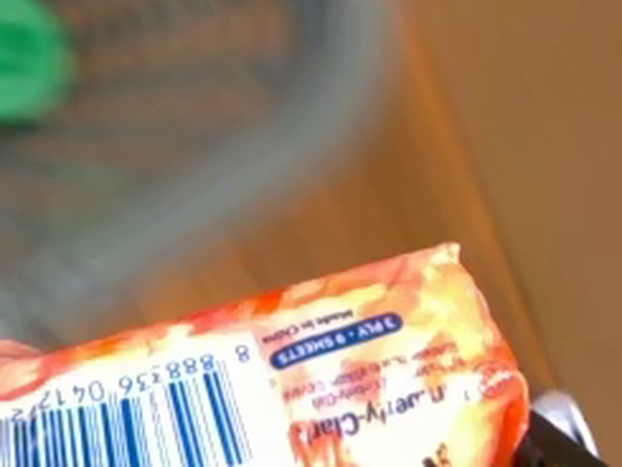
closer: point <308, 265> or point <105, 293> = point <105, 293>
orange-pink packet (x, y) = <191, 455>
